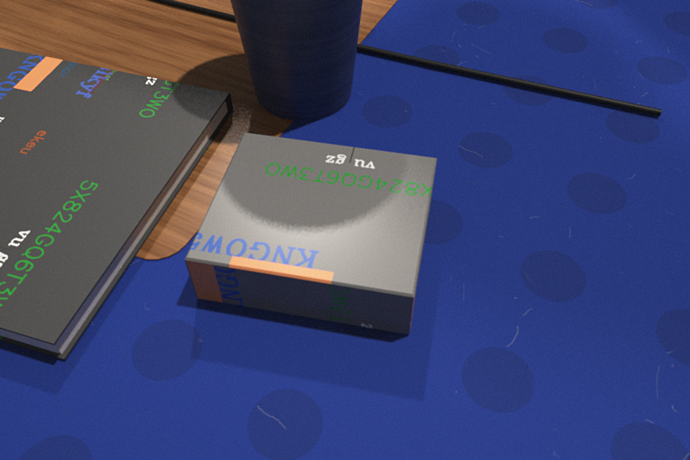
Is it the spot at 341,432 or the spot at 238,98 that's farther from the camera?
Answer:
the spot at 238,98
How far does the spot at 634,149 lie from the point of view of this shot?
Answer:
30.9 centimeters
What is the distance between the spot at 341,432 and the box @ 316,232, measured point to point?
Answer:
7.3 centimeters
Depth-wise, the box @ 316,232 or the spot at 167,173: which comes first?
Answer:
the box @ 316,232
